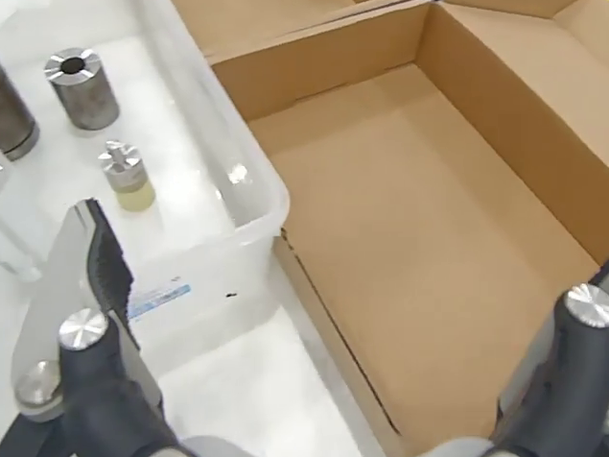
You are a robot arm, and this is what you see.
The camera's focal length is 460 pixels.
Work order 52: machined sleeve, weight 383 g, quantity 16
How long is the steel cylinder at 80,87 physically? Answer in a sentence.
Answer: At its longest, the steel cylinder at 80,87 measures roughly 62 millimetres.
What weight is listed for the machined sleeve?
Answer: 383 g
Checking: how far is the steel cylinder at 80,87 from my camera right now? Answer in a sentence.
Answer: The camera is separated from the steel cylinder at 80,87 by 326 millimetres.
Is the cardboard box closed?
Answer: No, it's open.
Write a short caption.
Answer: A robot gripper hovers over a plastic bin of metal parts beside an empty cardboard box.
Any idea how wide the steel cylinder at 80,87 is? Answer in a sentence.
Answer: To grasp the steel cylinder at 80,87, the gripper must open about 36 millimetres.
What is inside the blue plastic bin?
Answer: The bin is white, not blue; it holds metal cylindrical parts.
